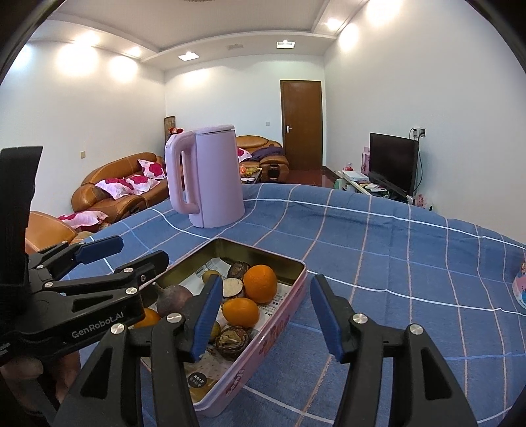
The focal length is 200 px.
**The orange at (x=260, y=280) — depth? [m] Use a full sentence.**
In this image, the depth of the orange at (x=260, y=280) is roughly 0.221 m.

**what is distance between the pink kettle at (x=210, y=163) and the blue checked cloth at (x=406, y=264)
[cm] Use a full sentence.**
The distance from the pink kettle at (x=210, y=163) to the blue checked cloth at (x=406, y=264) is 40.3 cm.

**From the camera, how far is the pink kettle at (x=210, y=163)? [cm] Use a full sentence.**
Looking through the camera, the pink kettle at (x=210, y=163) is about 37.5 cm away.

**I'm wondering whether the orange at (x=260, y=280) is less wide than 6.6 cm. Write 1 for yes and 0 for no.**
1

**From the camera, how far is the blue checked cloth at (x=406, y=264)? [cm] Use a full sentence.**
From where the picture was taken, the blue checked cloth at (x=406, y=264) is about 27.3 cm away.

